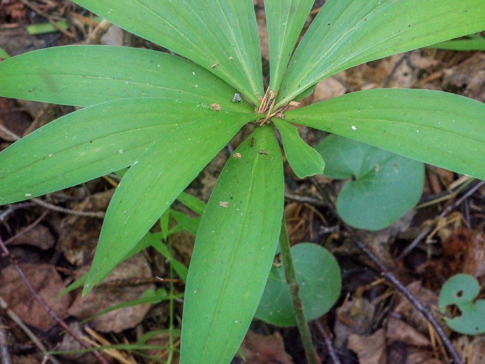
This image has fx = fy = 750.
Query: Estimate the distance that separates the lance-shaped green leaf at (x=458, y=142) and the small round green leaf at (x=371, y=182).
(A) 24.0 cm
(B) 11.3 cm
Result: (B)
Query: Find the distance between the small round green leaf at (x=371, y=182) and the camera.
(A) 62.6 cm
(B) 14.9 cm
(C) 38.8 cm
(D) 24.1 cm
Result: (C)
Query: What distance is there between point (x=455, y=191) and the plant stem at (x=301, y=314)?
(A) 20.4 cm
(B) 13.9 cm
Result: (B)
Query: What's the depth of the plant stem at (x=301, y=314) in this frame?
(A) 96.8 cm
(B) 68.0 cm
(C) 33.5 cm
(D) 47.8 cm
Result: (C)
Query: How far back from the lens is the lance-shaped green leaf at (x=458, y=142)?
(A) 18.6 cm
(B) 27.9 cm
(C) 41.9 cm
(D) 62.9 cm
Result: (B)
